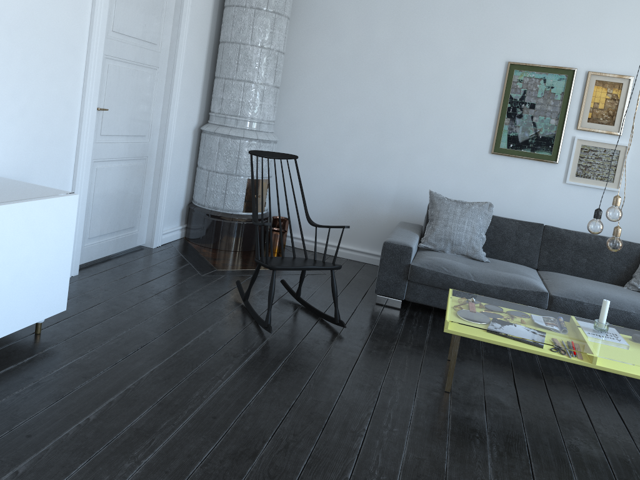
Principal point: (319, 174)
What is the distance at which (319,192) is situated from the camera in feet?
17.5

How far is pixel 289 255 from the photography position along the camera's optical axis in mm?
5086

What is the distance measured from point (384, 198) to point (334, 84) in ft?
3.89

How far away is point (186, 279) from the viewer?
398cm

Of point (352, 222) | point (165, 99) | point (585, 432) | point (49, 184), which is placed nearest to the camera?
point (585, 432)

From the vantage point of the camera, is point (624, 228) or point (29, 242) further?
point (624, 228)

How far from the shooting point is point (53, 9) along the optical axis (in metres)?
3.14

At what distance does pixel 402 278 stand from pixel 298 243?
5.28ft

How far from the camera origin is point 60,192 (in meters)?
8.76

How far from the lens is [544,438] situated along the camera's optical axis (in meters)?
2.55

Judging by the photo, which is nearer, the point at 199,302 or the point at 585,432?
the point at 585,432

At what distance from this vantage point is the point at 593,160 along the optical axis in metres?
4.69

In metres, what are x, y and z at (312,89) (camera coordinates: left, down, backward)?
(0.07, -0.81, -5.29)

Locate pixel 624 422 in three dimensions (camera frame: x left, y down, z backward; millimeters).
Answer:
(-1565, 1276, -2828)

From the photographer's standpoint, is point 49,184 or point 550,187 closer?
point 49,184

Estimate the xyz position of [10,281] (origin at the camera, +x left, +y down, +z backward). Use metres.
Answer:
(1.37, 0.48, -2.44)

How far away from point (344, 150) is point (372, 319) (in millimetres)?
1923

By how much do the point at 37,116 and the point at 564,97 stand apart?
13.2 ft

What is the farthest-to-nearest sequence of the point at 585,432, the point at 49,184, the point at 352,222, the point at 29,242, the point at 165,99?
the point at 352,222 → the point at 165,99 → the point at 49,184 → the point at 585,432 → the point at 29,242

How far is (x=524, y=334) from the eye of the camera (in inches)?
418

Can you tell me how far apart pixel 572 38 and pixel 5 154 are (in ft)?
14.2

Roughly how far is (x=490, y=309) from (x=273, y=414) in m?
9.86

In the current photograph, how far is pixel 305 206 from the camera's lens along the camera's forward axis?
12.6 ft
